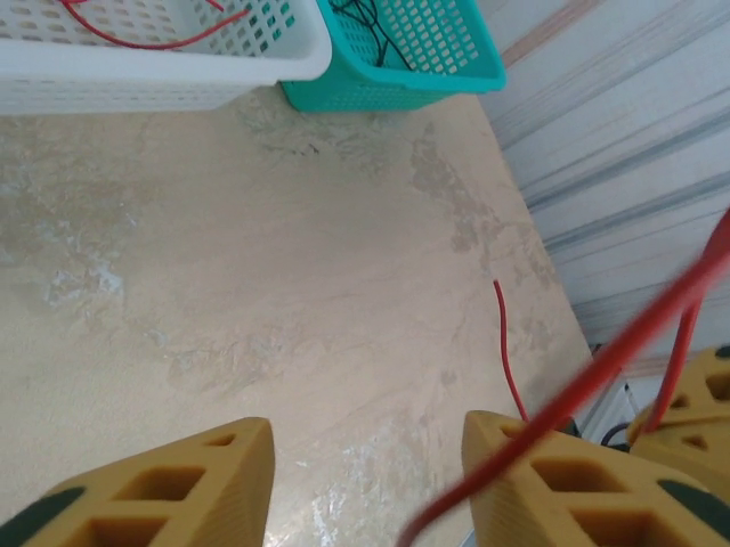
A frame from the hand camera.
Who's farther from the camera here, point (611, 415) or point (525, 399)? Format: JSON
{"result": "point (611, 415)"}
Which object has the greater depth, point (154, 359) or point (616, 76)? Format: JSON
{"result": "point (616, 76)"}
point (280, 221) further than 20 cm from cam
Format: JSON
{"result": true}
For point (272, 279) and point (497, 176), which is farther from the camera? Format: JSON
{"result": "point (497, 176)"}
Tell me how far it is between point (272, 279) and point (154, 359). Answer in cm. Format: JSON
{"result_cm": 10.3}
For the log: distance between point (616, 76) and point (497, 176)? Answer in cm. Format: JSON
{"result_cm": 20.6}
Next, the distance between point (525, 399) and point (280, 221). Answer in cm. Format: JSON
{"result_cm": 35.1}
